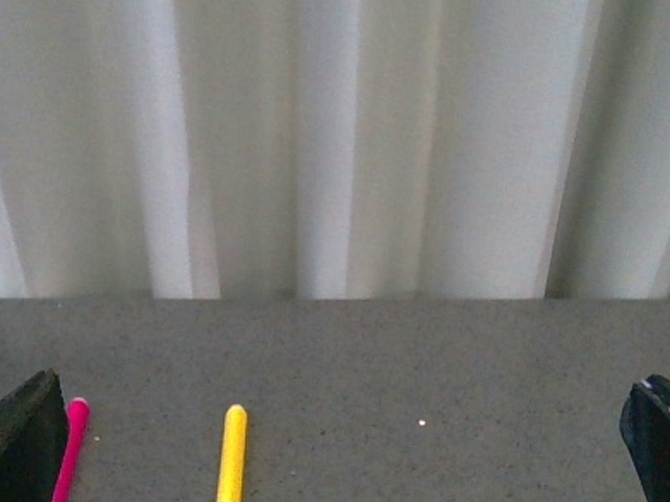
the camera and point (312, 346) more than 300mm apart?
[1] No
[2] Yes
2

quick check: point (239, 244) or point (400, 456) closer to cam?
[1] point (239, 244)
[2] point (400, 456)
2

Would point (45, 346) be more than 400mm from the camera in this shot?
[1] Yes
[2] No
1

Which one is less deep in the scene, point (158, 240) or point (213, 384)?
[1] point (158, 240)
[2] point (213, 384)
2

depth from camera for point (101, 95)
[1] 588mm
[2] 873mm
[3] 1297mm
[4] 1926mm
1

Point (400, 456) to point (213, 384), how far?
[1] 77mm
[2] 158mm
2

